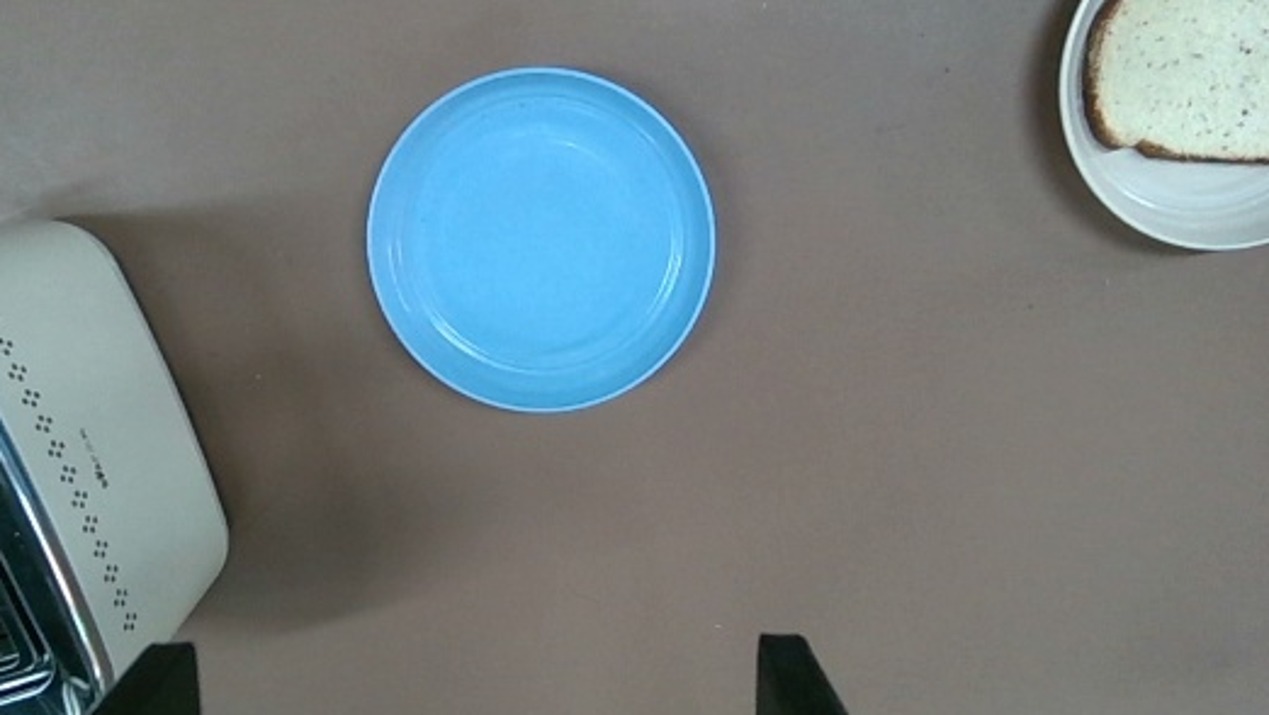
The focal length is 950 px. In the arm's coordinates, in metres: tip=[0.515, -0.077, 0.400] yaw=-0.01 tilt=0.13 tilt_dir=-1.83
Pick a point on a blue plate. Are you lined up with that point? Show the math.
Blue plate: at (538, 241)
Where the gripper would land: (549, 262)
Gap right in the picture ≈ -0.006 m
Gap up in the picture ≈ 0.012 m
Picture right, in the arm's axes = (cos(yaw), sin(yaw)) = (cos(-0.01), sin(-0.01)) = (1.000, -0.010)
Picture up, in the arm's axes = (-sin(yaw), cos(yaw)) = (0.010, 1.000)
Move = gap right * picture right + gap up * picture up = -0.006 * (1.000, -0.010) + 0.012 * (0.010, 1.000) = (-0.006, 0.012) m
Goal = tip + move = (0.515, -0.077) + (-0.006, 0.012) = (0.509, -0.065) m
Distance to move = sqrt((-0.006)^2 + 0.012^2) = 0.013 m
Lined up (within 0.02 m)? 0.013 < 0.02, so yes
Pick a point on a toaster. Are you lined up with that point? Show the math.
Toaster: at (54, 414)
Where the gripper would land: (549, 262)
Gap right in the picture ≈ -0.232 m
Gap up in the picture ≈ -0.046 m
Picture right, in the arm's axes = (cos(yaw), sin(yaw)) = (cos(-0.01), sin(-0.01)) = (1.000, -0.010)
Picture up, in the arm's axes = (-sin(yaw), cos(yaw)) = (0.010, 1.000)
Move = gap right * picture right + gap up * picture up = -0.232 * (1.000, -0.010) + (-0.046) * (0.010, 1.000) = (-0.232, -0.044) m
Goal = tip + move = (0.515, -0.077) + (-0.232, -0.044) = (0.283, -0.121) m
Distance to move = sqrt((-0.232)^2 + (-0.044)^2) = 0.236 m
Lined up (within 0.02 m)? 0.236 >= 0.02, so no
